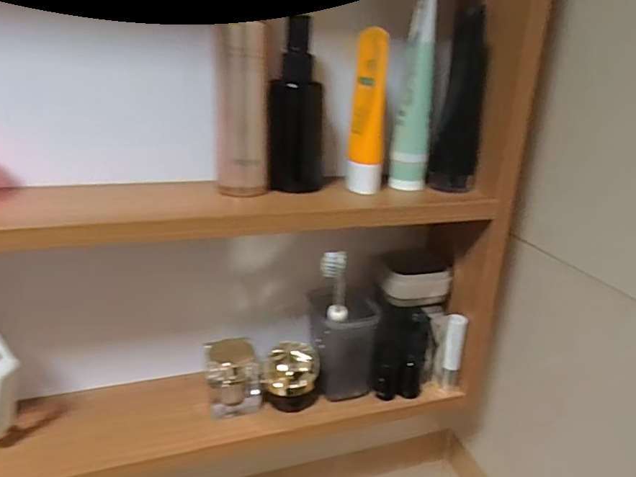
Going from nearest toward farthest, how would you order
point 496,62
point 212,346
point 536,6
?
point 536,6, point 496,62, point 212,346

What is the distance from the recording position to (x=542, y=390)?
0.551 meters

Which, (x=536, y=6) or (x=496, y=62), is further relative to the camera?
(x=496, y=62)

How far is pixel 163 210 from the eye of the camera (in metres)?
0.417

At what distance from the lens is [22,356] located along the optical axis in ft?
1.413

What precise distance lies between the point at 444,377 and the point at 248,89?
326 millimetres

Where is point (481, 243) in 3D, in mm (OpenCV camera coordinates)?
(144, 4, 435)

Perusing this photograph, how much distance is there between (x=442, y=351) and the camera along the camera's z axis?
47.9cm

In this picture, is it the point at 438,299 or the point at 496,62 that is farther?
the point at 438,299

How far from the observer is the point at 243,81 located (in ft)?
1.221

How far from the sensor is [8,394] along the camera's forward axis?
38.4cm

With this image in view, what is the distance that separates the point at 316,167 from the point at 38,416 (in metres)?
0.322

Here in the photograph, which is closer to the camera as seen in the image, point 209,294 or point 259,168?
point 259,168

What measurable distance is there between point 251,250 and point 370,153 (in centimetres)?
14.6

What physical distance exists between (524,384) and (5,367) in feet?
1.674

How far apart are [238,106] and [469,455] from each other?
0.520 m

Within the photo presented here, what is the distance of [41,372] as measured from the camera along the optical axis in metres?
0.443

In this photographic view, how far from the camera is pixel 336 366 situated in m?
0.469

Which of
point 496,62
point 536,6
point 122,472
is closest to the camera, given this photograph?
point 536,6

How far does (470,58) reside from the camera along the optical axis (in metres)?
0.412

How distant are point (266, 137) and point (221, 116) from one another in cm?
3.7

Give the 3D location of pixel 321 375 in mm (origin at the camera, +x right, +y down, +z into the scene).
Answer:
(4, 128, 469)

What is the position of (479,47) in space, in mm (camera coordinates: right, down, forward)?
(133, -157, 405)
